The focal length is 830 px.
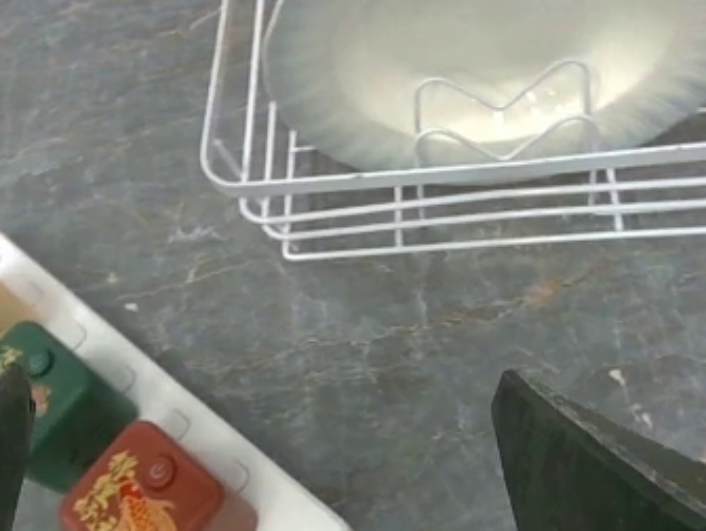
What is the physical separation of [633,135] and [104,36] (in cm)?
37.7

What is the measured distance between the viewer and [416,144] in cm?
42.7

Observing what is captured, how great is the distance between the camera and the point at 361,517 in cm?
39.8

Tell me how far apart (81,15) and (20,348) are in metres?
0.333

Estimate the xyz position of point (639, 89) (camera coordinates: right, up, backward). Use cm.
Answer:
(13.3, 8.2, -39.9)

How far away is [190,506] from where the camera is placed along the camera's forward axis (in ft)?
1.053

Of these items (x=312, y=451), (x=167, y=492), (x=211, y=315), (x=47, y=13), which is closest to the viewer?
(x=167, y=492)

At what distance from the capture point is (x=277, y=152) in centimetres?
51.4

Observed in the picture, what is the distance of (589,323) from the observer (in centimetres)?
42.8

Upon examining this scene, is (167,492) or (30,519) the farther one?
(30,519)

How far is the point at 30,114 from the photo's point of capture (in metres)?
0.566

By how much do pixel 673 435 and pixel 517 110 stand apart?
0.171 meters

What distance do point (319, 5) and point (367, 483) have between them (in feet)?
0.736

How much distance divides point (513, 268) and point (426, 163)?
73 mm

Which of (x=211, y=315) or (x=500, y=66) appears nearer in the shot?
(x=500, y=66)

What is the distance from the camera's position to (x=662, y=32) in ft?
1.211

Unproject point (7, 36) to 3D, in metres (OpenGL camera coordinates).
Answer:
(-0.266, 0.176, -0.611)

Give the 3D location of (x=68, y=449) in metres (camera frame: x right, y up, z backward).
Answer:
(-0.130, -0.084, -0.364)

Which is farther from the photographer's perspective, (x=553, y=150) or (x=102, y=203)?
(x=102, y=203)

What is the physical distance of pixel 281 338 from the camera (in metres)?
0.450

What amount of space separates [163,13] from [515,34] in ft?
1.001

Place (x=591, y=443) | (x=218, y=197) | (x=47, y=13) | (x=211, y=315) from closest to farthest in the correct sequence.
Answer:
1. (x=591, y=443)
2. (x=211, y=315)
3. (x=218, y=197)
4. (x=47, y=13)

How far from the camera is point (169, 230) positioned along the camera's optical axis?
0.497 meters
